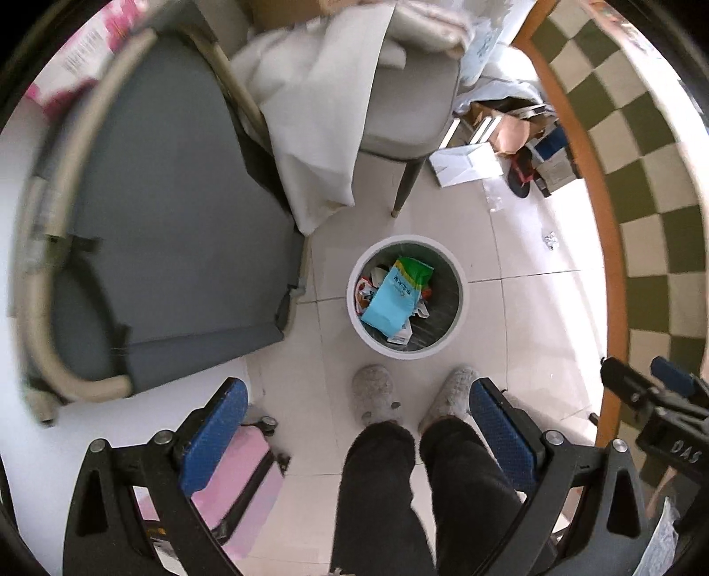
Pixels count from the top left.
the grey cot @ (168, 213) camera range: 9.1 in.
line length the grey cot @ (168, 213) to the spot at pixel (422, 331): 20.4 in.
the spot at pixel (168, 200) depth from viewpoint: 8.8 in.
